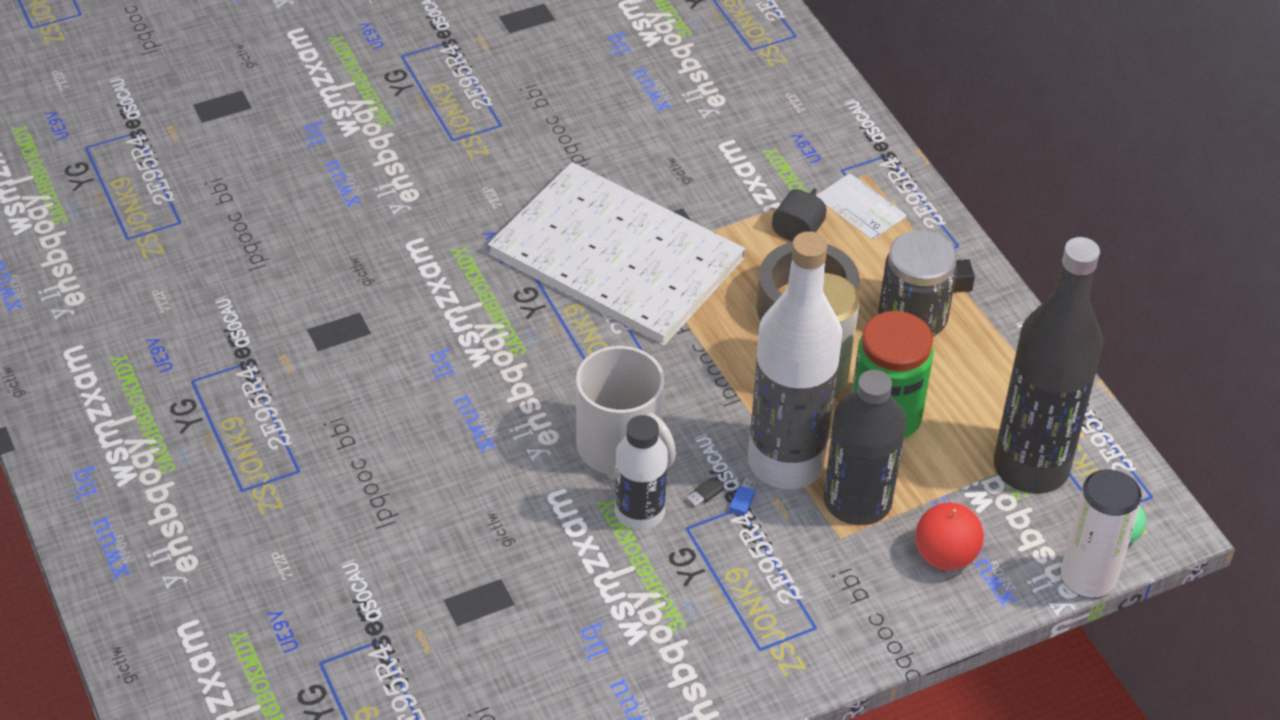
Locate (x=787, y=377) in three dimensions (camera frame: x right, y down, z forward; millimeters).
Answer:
(135, 16, 2131)

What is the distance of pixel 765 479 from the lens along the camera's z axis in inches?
88.66

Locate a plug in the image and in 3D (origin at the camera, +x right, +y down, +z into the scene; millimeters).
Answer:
(799, 214), at (167, -153, 2442)

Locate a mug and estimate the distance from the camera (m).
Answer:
(616,390), 2.286 m

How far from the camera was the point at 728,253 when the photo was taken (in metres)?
2.438

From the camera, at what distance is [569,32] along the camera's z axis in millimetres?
2687

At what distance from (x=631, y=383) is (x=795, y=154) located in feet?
1.373

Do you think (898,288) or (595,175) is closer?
(898,288)

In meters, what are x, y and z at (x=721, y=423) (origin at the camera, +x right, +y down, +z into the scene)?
(0.081, 0.063, 2.305)

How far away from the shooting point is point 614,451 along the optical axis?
2.231m

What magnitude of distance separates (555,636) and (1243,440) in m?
1.012

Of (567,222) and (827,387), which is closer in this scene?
(827,387)

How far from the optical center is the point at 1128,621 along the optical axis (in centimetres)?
316.5

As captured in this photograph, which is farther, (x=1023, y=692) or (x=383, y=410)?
(x=1023, y=692)

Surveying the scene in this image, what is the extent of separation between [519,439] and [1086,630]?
129.2cm

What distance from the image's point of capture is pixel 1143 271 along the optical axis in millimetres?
2837

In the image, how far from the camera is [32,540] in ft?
7.197

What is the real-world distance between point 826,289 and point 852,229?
24.1 centimetres

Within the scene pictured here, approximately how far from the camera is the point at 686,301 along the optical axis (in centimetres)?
239.1
